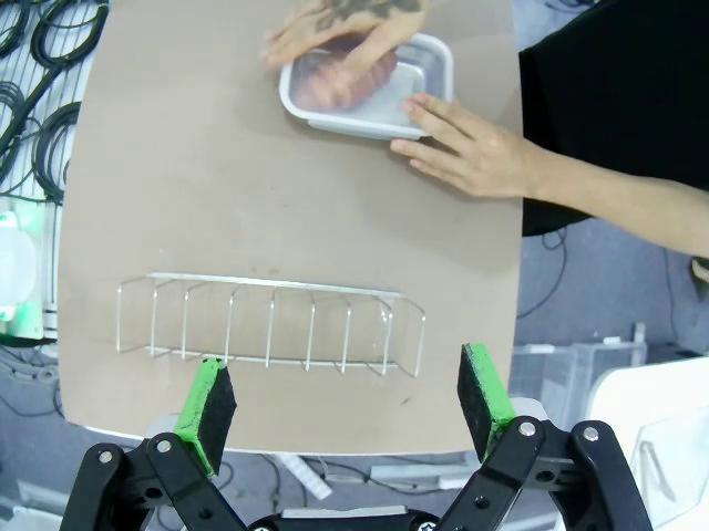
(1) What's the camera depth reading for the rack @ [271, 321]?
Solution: 45.6 cm
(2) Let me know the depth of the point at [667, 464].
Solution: 58.4 cm
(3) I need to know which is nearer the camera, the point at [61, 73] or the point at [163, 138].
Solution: The point at [163, 138]
